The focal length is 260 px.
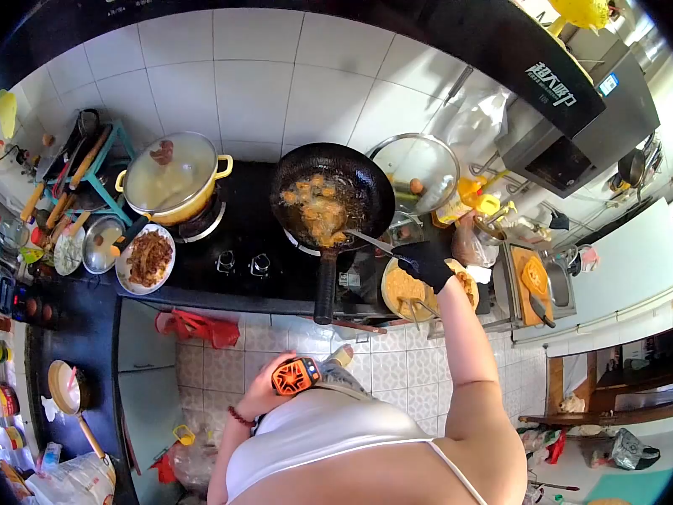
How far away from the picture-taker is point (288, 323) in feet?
4.587

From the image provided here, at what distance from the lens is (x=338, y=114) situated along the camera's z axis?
719 millimetres

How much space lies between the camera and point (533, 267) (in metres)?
1.006

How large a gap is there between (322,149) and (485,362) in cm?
66.5

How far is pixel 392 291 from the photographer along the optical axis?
0.803 metres

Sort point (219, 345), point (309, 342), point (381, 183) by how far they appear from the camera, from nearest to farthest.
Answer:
1. point (381, 183)
2. point (219, 345)
3. point (309, 342)

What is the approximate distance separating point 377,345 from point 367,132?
1207mm

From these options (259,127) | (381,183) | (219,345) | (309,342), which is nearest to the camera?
(381,183)

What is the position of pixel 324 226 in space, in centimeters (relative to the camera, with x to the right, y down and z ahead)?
(-3.0, -6.3, 62.9)

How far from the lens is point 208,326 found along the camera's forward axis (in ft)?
3.110

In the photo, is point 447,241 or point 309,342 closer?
point 447,241

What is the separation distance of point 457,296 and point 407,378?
4.193 ft

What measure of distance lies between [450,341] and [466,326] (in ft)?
0.133

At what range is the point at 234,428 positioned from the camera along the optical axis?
34.8 centimetres

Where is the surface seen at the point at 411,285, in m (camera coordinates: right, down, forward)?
(0.249, 0.109, 0.835)

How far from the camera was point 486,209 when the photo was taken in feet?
2.784

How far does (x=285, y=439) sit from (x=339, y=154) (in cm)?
69.0

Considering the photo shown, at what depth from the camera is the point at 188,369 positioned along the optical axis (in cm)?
114.6

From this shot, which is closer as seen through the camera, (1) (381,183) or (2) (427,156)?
(1) (381,183)

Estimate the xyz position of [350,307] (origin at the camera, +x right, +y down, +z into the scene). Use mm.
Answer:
(42, 172, 796)

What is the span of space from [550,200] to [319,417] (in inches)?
50.82

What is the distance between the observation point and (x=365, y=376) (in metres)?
1.418
